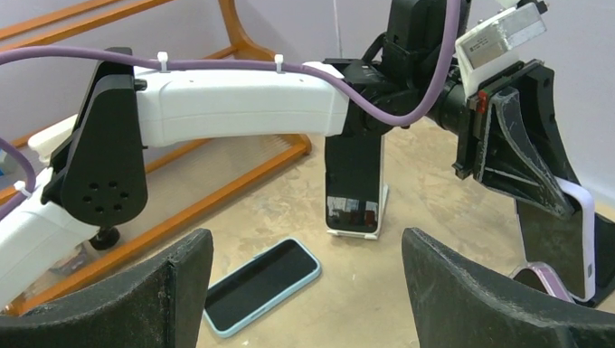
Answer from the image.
how far away is the point at (539, 155) from the camera in this shot
Answer in m.
~0.336 meters
camera to the point at (373, 253) distance pls
Answer in m.
~0.510 meters
Which of the point at (40, 135) and the point at (433, 254) is the camera farther from?
the point at (40, 135)
Which lies at a shorter distance from the camera: the point at (75, 278) or the point at (142, 20)?
the point at (75, 278)
Tell me if the point at (468, 279) is beyond 0.04 meters from the camera.
yes
For the log: distance between the point at (40, 135) and the point at (539, 155)? Answer in m.
~0.566 meters
What's the spatial distance between the point at (433, 254) and the point at (75, 278)? Answer in m.
~0.560 meters
I'd like to know the distance between the point at (142, 20) and the point at (373, 253). Answer in m.
~0.502 meters
